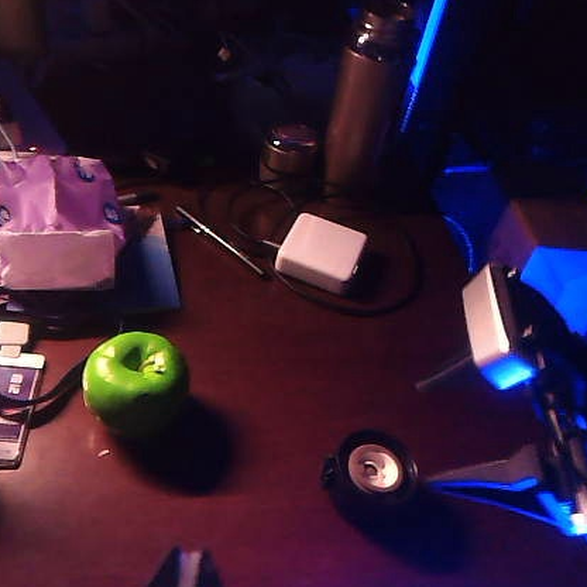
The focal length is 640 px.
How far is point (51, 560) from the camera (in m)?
0.442
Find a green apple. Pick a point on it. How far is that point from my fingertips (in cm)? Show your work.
Where the fingertips would meet: pixel (187, 560), depth: about 9.5 cm
Green apple: pixel (136, 373), depth: about 47.5 cm
Ahead = object depth - fingertip depth = 47.5 - 9.5 = 38.0 cm
Right of the fingertips: about -7.6 cm
Down from the fingertips: about 1.4 cm
Total distance = sqrt(ahead^2 + right^2 + down^2) = sqrt(38.0^2 + (-7.6)^2 + 1.4^2) = 38.8 cm
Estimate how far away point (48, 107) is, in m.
0.817
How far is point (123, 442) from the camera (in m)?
0.512
